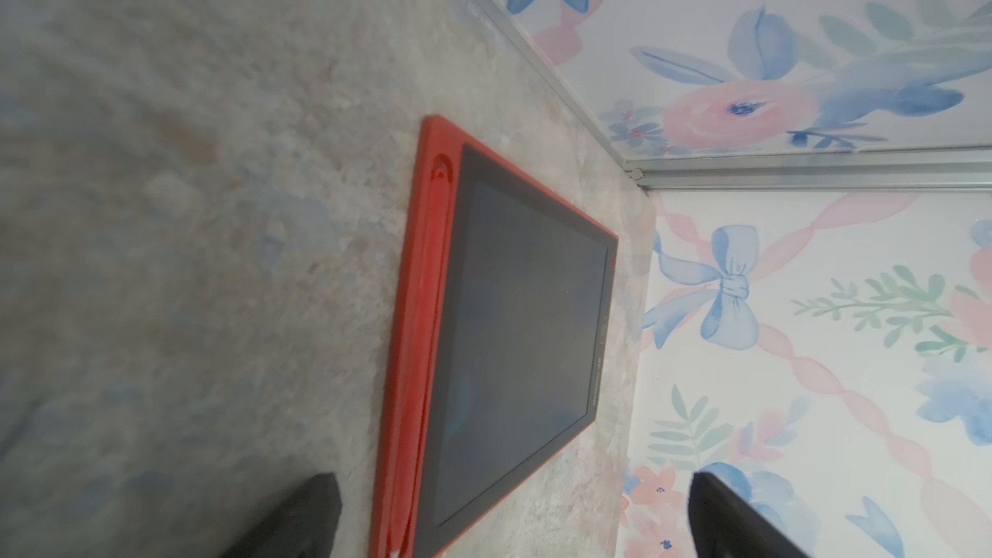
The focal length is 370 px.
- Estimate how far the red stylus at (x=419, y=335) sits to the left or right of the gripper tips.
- 3.0cm to the left
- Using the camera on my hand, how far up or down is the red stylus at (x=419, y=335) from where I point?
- 2.1cm up
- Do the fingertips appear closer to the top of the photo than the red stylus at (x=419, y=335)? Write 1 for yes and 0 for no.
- 0
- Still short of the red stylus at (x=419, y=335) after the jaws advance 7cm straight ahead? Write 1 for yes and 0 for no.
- 0
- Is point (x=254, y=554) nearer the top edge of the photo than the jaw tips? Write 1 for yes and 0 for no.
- 0
